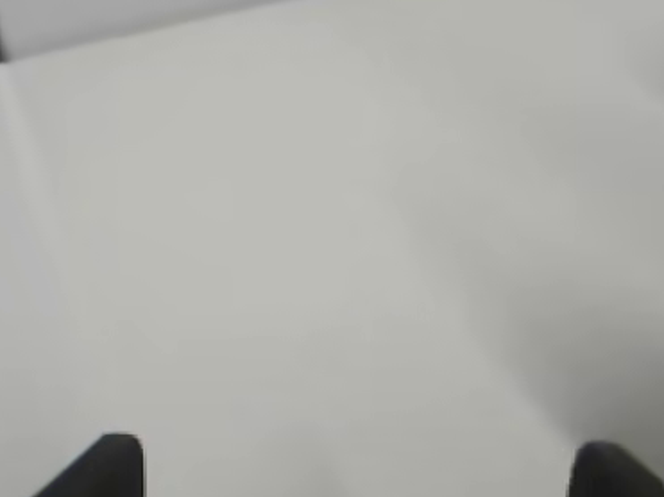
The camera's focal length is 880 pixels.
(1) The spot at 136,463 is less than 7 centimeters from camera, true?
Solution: no
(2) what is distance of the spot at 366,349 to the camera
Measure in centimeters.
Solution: about 26.8 centimeters
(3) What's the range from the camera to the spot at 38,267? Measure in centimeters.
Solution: about 30.3 centimeters
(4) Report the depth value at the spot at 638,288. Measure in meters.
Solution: about 0.290 meters
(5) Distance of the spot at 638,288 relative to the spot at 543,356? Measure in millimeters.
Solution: about 53 millimeters
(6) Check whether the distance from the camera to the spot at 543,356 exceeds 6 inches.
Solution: yes
